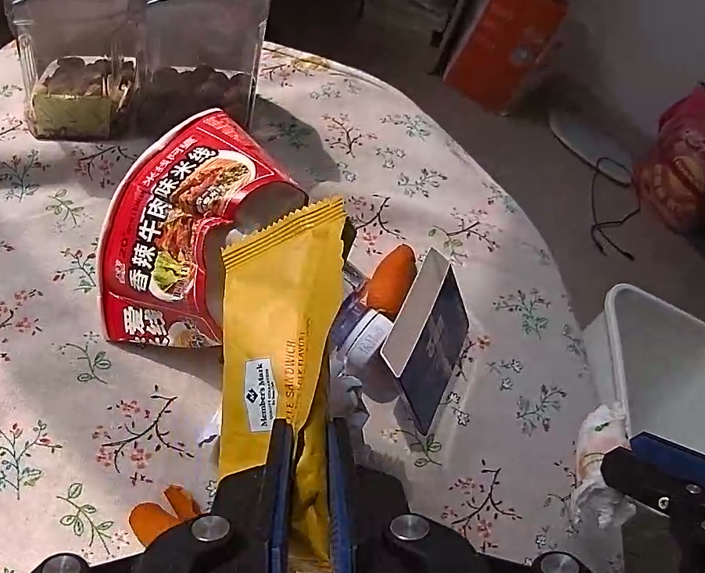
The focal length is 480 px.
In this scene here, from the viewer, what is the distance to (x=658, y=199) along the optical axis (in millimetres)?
1067

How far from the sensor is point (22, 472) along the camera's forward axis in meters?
0.196

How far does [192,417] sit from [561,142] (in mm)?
1162

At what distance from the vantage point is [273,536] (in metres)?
0.072

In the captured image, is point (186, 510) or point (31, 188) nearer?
point (186, 510)

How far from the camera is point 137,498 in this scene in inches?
8.35

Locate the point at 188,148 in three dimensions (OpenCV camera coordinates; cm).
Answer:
(-8.9, -7.7, 24.7)

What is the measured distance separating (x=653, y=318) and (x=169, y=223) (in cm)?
46.3

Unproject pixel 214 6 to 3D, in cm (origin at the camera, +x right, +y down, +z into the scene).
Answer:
(-8.7, -18.9, 27.4)

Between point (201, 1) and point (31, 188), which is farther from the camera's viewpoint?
point (31, 188)

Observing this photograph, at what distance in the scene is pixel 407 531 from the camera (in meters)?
0.071

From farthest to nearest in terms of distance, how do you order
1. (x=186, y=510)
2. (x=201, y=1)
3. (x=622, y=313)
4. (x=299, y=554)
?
(x=622, y=313), (x=201, y=1), (x=186, y=510), (x=299, y=554)

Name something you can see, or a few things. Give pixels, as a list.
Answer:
- yellow foil snack wrapper (280, 347)

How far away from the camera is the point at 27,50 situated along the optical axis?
25.7 centimetres

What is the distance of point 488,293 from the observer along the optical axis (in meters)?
0.357

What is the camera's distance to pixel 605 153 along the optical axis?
45.40 inches

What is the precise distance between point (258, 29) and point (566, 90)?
1.213 m

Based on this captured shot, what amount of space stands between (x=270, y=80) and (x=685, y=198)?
1100mm
